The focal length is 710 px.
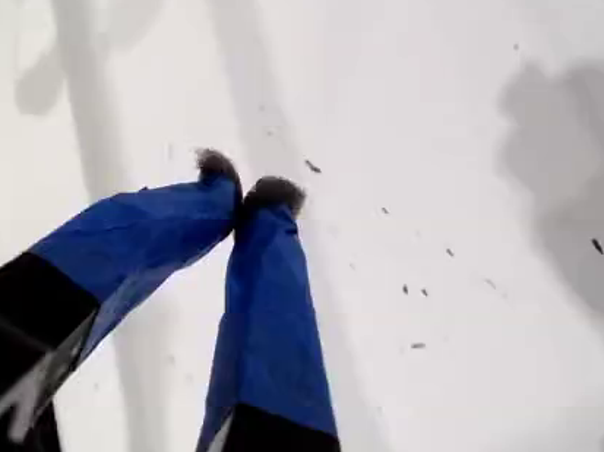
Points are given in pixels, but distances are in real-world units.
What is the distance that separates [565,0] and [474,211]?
3.05 inches

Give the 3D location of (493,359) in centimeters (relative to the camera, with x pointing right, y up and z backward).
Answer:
(7.2, -5.0, -27.6)

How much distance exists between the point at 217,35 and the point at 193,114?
44mm

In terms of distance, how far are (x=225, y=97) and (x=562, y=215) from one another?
0.190 m

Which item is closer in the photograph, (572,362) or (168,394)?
(572,362)

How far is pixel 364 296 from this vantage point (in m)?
0.316

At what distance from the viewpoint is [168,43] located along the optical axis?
0.414 metres

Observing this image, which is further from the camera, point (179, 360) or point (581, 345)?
point (179, 360)

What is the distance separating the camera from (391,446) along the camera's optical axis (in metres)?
0.310

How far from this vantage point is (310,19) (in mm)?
338

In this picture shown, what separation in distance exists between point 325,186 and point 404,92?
0.055m

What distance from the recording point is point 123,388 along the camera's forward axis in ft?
1.524

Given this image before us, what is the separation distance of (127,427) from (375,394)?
0.715 feet

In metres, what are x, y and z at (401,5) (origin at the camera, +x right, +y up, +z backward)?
(0.040, 0.090, -0.304)

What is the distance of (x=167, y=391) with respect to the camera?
0.430 metres

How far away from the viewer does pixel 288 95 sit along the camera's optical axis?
34.8cm

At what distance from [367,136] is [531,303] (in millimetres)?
98

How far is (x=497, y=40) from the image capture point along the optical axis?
0.275 metres

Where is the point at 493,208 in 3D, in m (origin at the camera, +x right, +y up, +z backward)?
(0.071, 0.006, -0.275)

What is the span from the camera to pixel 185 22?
40.2 cm

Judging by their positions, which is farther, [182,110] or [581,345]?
[182,110]
